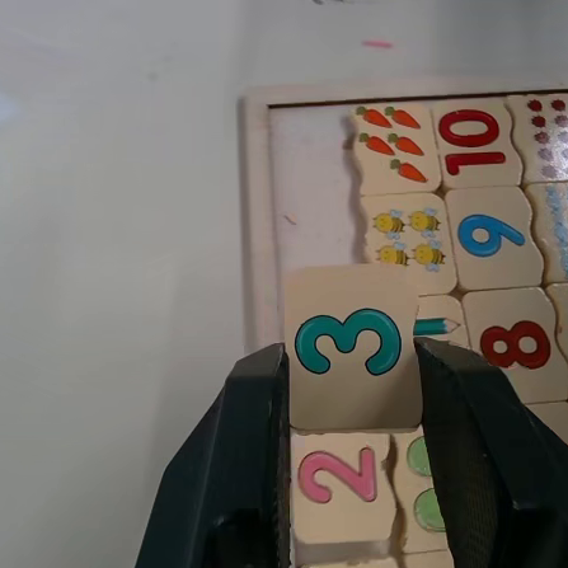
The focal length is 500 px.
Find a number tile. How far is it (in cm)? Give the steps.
Pixel: (498, 254)
Opposite edges: (454, 244), (531, 232)
Span in the image = √((531 - 454)² + (244 - 232)²) = 78 px
Physical span ≈ 2.6 cm
Distance from the camera = focal length · physical span / span in the image = 500 · 2.6 / 78 = 16.7 cm
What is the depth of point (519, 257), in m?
0.159
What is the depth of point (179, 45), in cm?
19.3
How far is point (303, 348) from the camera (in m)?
0.099
